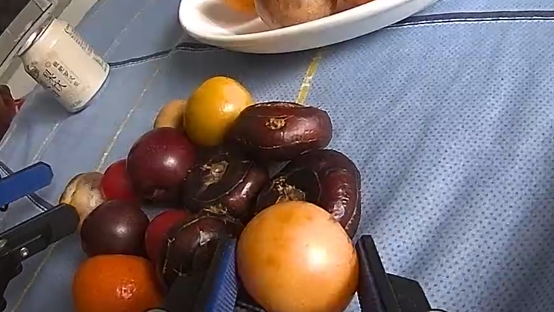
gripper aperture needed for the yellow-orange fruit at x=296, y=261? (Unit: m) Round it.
I'd say 0.04 m.

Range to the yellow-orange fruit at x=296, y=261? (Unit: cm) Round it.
Roughly 10 cm.

